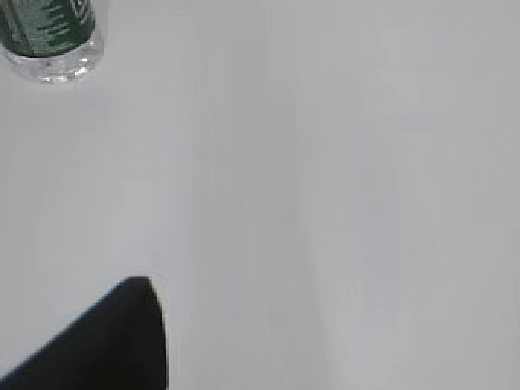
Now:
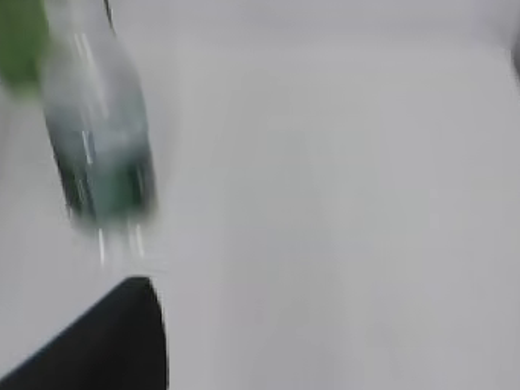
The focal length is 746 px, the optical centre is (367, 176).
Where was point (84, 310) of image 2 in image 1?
[33, 157]
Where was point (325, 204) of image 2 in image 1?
[280, 37]
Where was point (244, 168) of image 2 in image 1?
[191, 3]
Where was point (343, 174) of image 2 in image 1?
[298, 4]
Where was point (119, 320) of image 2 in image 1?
on the gripper
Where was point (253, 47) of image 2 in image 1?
out of view
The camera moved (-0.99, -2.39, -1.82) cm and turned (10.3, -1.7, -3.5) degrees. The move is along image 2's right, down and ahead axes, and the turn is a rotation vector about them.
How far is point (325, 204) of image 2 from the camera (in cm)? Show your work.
Match in image 1: (280, 37)
Lens distortion: small
With the camera's turn undone = (280, 37) rotated by (-10.3, 1.7, 3.5) degrees = (308, 169)
Parallax in y = 169 − 204 = -35 px
Pixels from centre = 169 − 176 = -7 px
Depth = (focal length × move down − pixels from centre × move ahead) / parallax = (746 × (-2.39) − (-7) × (-1.82)) / (-35) = (-1782.94 − 12.74) / (-35) = -1795.68 / (-35) = 51.3 cm
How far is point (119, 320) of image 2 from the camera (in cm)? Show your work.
Match in image 1: it moves with the camera, so can't triangulate
Depth ≈ 10.1 cm
